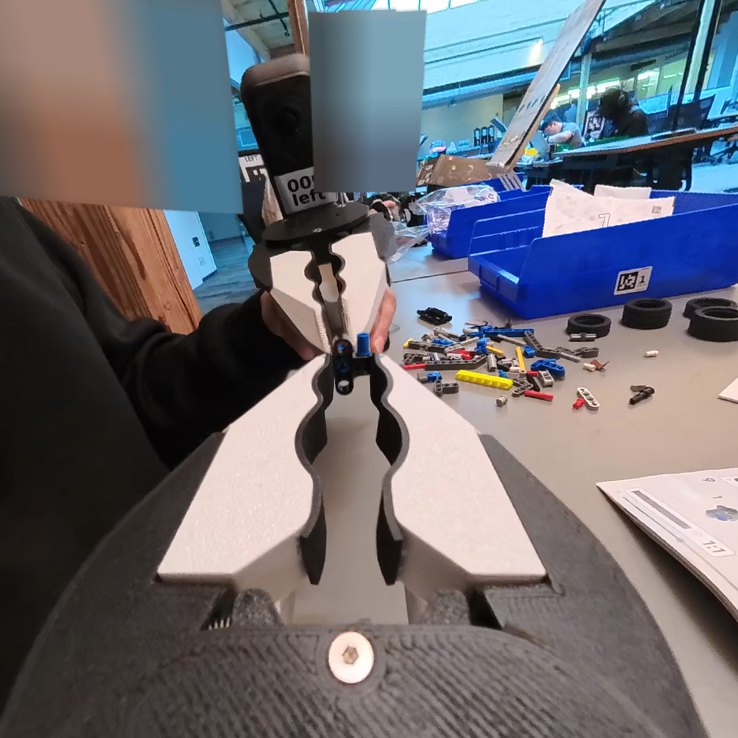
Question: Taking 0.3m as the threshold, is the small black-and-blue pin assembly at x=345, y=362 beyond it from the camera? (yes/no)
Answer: no

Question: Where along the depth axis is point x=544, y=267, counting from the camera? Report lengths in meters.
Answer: about 0.476m

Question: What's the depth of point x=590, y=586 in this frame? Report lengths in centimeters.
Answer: about 6.2cm

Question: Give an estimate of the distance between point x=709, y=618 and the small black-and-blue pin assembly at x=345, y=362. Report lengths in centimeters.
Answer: about 20.4cm

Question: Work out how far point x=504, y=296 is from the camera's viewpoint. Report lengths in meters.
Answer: about 0.551m

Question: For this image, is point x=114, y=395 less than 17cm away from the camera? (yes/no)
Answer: no

